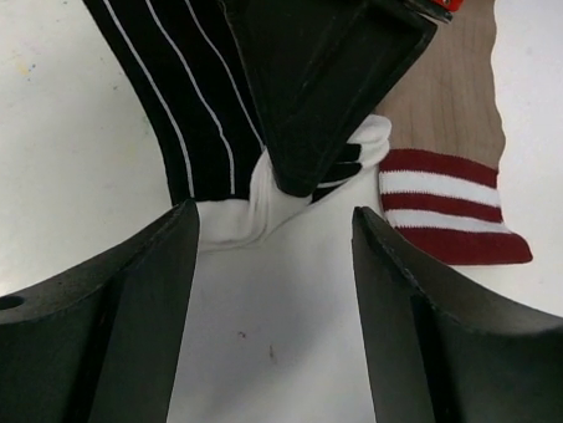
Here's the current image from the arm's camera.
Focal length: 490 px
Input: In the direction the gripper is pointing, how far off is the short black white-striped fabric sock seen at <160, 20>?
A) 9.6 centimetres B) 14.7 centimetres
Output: A
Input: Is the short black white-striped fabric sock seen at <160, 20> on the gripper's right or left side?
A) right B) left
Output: B
